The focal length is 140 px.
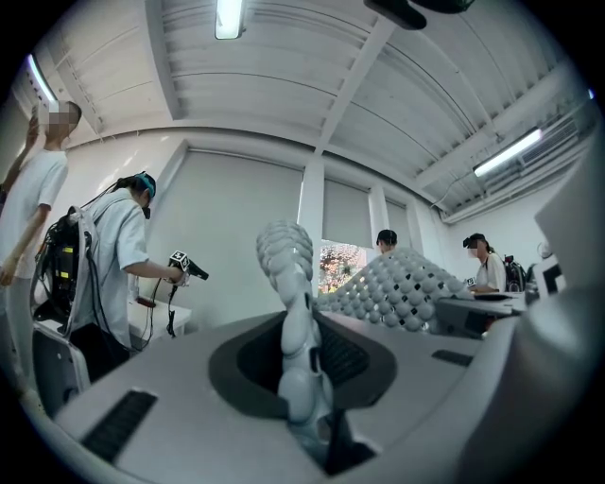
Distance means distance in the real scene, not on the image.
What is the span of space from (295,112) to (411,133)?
54.08 inches

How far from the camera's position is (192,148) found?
1315 mm

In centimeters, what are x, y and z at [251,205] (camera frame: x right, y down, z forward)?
(-49.1, -36.0, 137.6)

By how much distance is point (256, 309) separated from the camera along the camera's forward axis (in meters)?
1.149

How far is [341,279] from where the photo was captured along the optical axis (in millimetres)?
1441

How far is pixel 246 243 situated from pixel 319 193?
914mm

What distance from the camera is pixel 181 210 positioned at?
3.800 ft

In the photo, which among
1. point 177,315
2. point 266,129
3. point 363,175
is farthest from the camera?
point 363,175

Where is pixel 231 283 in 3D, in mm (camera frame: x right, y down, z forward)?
(-603, 366, 1142)

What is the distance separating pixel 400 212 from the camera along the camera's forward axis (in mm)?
2016

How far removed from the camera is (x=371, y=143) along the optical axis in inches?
57.15

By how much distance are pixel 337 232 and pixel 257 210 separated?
0.888 m

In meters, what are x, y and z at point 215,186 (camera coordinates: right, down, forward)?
(-0.898, -0.573, 1.315)

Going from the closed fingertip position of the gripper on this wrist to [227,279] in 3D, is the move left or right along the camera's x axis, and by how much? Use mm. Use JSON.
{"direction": "left", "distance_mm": 645}

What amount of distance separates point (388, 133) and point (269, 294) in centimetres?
217.3

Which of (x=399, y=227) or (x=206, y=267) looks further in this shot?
(x=399, y=227)

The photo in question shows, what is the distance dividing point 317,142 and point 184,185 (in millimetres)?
1534

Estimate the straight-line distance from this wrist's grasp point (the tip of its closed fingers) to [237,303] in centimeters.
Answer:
124.3

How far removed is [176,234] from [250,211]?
2.478ft

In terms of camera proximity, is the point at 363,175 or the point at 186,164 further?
the point at 363,175

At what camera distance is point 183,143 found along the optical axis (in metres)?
1.195

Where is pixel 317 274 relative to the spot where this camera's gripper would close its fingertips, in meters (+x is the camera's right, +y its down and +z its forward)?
(0.141, 0.248, 1.143)

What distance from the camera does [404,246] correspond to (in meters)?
1.844

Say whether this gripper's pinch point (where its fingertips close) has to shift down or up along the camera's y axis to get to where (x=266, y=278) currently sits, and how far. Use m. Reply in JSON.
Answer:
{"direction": "down", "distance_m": 0.284}

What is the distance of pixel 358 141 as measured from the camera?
4.800 feet

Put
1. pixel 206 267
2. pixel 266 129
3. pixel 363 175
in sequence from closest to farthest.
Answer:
pixel 206 267 < pixel 266 129 < pixel 363 175

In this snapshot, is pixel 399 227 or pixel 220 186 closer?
pixel 220 186
